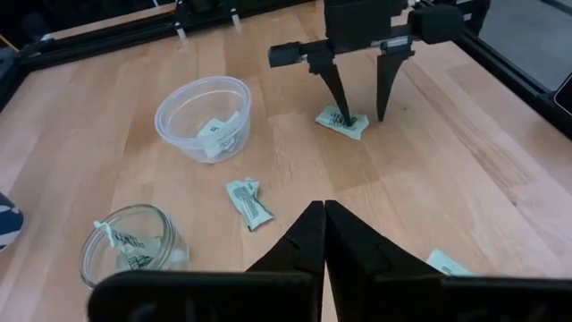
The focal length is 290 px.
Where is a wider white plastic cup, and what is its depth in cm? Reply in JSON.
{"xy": [203, 113], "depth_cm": 35.4}
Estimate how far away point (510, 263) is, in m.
0.214
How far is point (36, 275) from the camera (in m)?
0.268
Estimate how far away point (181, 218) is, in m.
0.285
